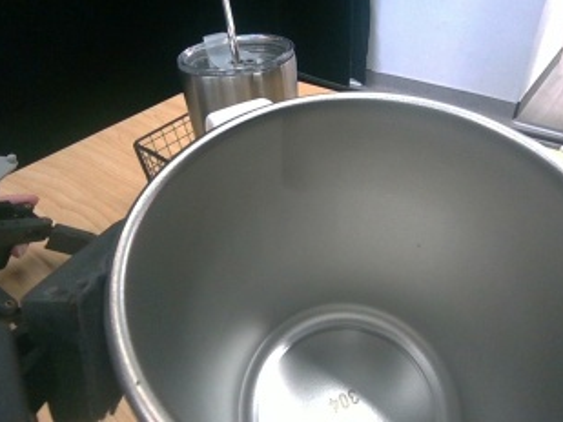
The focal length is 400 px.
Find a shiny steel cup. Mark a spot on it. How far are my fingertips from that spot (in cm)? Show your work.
Where the fingertips would meet: at (347, 226), depth ≈ 11.2 cm
Shiny steel cup: at (221, 82), depth ≈ 26.6 cm
Ahead = object depth − fingertip depth = 26.6 − 11.2 = 15.4 cm
Right of the fingertips ≈ -7.3 cm
Down from the fingertips ≈ -8.8 cm
Distance = √(ahead² + right² + down²) = √(15.4² + (-7.3)² + (-8.8)²) = 19.2 cm
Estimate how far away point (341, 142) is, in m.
0.095
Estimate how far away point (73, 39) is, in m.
0.938
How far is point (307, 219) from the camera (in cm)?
10.3
